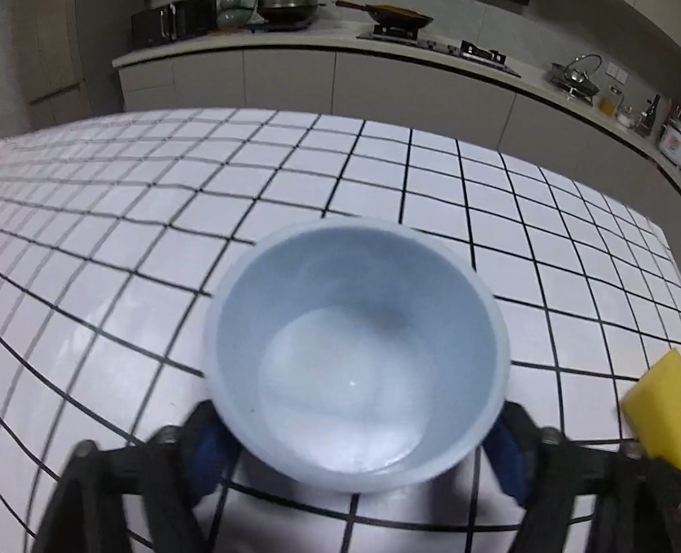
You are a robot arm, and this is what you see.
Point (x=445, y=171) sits 0.24 m from the camera.
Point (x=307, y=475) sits 0.06 m from the camera.
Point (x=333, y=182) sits 0.21 m from the camera.
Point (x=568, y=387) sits 0.12 m from the camera.
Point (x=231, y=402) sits 0.07 m from the camera.
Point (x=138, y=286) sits 0.15 m from the camera.
